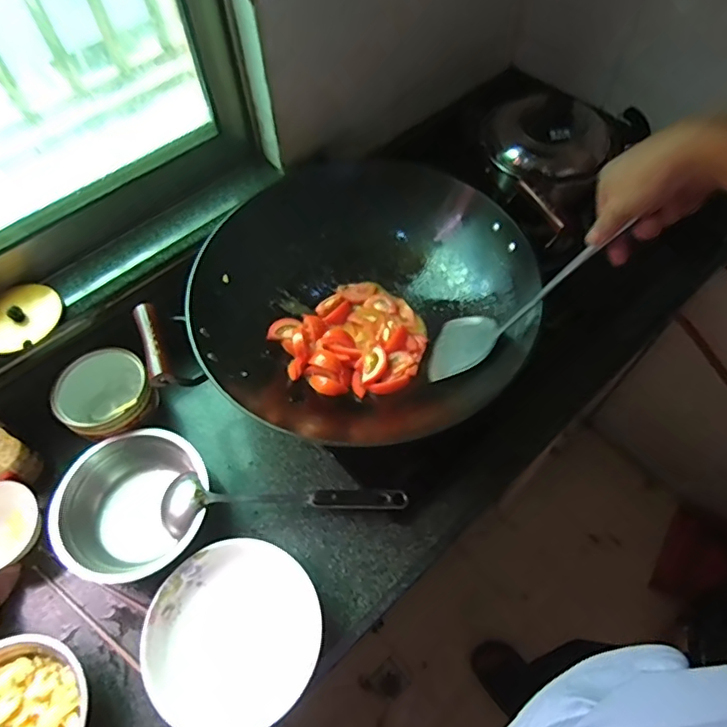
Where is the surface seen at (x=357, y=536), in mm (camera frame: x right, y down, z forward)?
(-8, 230, 695)

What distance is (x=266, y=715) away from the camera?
56.5cm

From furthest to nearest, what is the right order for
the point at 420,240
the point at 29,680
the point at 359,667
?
the point at 359,667
the point at 420,240
the point at 29,680

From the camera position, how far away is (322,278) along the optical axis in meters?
0.84

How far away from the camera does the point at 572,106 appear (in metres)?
0.81

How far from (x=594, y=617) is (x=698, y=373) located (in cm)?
74.8

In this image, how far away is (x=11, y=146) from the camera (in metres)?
1.03

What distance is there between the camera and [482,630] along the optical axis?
4.643 feet

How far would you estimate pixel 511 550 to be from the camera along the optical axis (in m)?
1.50

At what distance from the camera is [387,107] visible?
2.963 ft

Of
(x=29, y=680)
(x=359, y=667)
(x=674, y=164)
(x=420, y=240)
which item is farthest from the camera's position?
(x=359, y=667)

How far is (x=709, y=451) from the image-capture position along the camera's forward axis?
4.055ft

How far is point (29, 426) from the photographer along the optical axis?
2.409 ft

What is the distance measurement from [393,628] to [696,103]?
4.512 ft

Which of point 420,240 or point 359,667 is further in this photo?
point 359,667

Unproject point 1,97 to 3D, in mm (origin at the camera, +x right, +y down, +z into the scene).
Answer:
(-677, -498, 976)

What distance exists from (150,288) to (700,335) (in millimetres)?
1068

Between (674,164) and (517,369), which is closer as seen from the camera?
(674,164)

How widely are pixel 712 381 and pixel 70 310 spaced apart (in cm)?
123.0

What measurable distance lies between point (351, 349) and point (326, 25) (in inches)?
17.96

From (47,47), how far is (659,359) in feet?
4.60

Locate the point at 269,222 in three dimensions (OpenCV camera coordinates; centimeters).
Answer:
(-14.7, -22.2, 81.9)

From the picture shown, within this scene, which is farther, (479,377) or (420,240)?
(420,240)
